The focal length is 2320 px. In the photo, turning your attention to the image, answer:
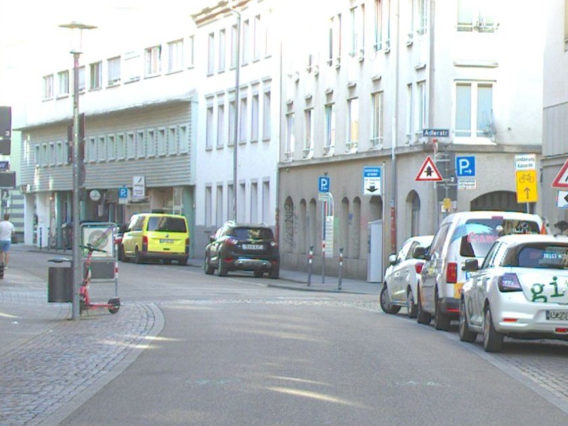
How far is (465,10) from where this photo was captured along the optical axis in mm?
57970

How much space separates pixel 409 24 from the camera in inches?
2487

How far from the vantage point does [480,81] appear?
58.2 meters

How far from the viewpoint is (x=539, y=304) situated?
1111 inches

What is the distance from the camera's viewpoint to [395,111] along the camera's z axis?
6501 cm

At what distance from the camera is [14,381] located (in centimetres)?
2191

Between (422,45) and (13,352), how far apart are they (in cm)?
3557

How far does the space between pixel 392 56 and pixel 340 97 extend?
25.5ft

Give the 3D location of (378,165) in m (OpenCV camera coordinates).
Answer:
(2.71, -1.36, 66.80)

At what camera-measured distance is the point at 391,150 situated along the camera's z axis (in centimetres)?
6508

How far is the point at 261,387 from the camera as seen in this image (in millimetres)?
20309

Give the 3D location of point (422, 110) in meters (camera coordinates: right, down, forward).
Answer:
(3.65, -2.67, 61.02)

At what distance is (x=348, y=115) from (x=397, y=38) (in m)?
7.29

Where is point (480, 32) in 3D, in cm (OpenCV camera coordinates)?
(491, -451, 5808)

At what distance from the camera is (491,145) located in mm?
46632
